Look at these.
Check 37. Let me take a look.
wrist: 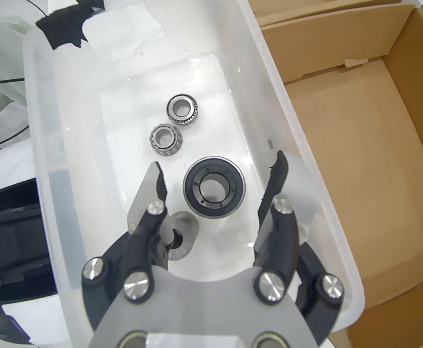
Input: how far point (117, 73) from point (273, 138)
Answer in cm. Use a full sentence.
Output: Taking depth into account, point (117, 73) and point (273, 138) are 21.0 centimeters apart.
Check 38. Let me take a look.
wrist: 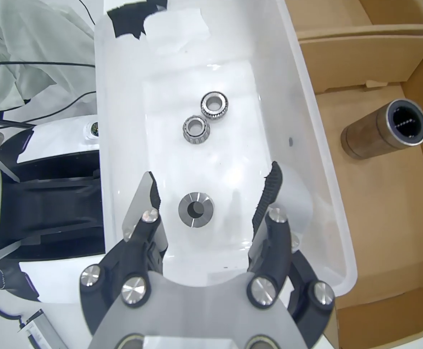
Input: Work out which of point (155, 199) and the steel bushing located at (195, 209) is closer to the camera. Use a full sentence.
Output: Of point (155, 199) and the steel bushing located at (195, 209), the camera is closer to point (155, 199).
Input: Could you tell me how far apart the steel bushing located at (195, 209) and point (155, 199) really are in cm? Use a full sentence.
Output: Going straight from the steel bushing located at (195, 209) to point (155, 199) covers 10.9 centimeters.
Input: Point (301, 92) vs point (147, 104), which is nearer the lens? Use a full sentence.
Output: For point (301, 92) versus point (147, 104), closer to the camera is point (301, 92).
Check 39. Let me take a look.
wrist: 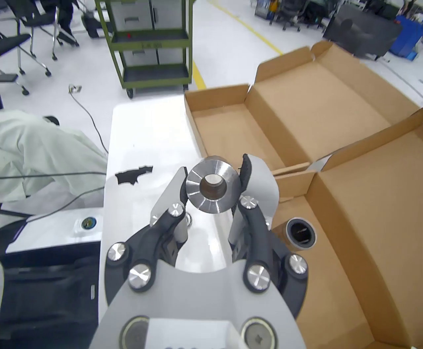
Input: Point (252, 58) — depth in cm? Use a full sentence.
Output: From where the picture was taken, point (252, 58) is about 200.4 centimeters away.
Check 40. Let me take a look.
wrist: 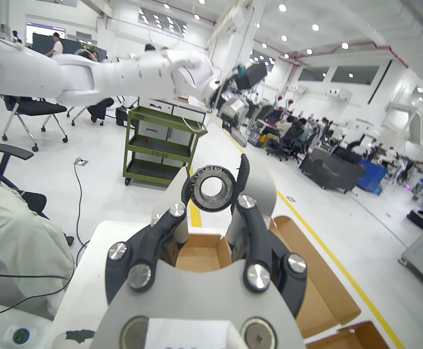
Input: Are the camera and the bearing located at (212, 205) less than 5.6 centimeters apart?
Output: No
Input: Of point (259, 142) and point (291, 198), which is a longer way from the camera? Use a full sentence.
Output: In this photo, of point (259, 142) and point (291, 198), the more distant one is point (259, 142).
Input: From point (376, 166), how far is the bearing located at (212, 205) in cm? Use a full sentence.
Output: A straight line from point (376, 166) to the bearing located at (212, 205) would be 523.4 centimeters long.
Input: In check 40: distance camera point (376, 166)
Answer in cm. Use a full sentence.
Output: Relative to the camera, point (376, 166) sits at a depth of 343.0 centimeters.
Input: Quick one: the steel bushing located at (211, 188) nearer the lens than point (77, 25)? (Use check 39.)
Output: Yes
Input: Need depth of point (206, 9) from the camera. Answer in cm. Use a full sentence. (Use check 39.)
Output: Looking through the camera, point (206, 9) is about 317.8 centimeters away.
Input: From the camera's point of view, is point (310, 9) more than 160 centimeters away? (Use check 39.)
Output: Yes
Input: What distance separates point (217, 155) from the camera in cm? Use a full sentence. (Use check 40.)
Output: The image puts point (217, 155) at a depth of 295.9 centimeters.
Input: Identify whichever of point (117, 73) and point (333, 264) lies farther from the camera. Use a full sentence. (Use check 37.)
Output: Of the two, point (117, 73) and point (333, 264), the farther is point (117, 73).
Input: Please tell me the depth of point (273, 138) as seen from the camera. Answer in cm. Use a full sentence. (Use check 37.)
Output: From the lens, point (273, 138) is about 15.6 centimeters away.
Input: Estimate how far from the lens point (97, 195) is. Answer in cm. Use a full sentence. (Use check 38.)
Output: The distance from the camera to point (97, 195) comes out to 57.6 centimeters.
